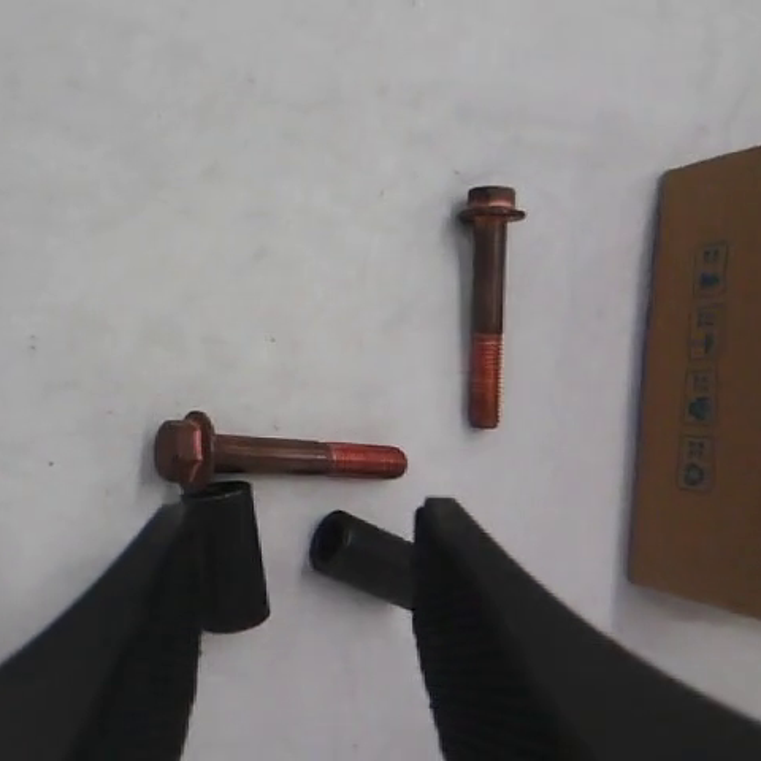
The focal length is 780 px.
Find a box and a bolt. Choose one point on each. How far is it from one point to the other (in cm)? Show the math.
Box: pixel (730, 316), depth ≈ 25.7 cm
Bolt: pixel (489, 210), depth ≈ 23.8 cm
Difference across the image ≈ 8.9 cm
Depth difference = 25.7 - 23.8 = 1.9 cm
Distance = √(difference across the image² + depth difference²) = √(8.9² + 1.9²) = 9.1 cm
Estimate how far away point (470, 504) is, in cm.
24.6
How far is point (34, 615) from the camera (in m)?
0.186
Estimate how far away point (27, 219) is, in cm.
19.0
